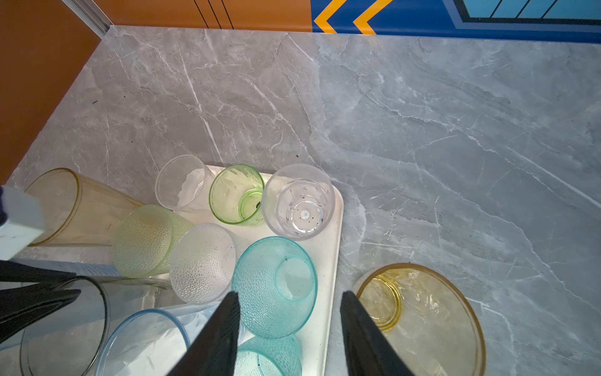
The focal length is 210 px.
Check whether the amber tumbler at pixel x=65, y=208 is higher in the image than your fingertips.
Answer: Yes.
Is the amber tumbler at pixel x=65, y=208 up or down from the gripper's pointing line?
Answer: Down.
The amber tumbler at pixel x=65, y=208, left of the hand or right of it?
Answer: Left.
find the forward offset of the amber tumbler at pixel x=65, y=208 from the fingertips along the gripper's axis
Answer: 14.1cm.
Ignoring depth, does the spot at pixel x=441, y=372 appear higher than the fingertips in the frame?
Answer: No.
